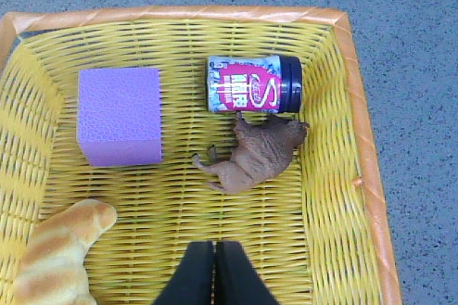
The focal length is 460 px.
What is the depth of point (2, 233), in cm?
33.2
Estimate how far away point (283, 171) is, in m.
0.369
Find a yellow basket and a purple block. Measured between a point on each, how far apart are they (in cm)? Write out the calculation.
Yellow basket: at (311, 227), depth ~ 36.2 cm
Purple block: at (119, 116), depth ~ 33.9 cm
Offset in the image plane ~ 17.0 cm
Depth offset = 36.2 - 33.9 = 2.3 cm
Straight-line distance = sqrt(offset in the image plane**2 + depth offset**2) = sqrt(17.0**2 + 2.3**2) = 17.2 cm
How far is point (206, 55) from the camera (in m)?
0.406
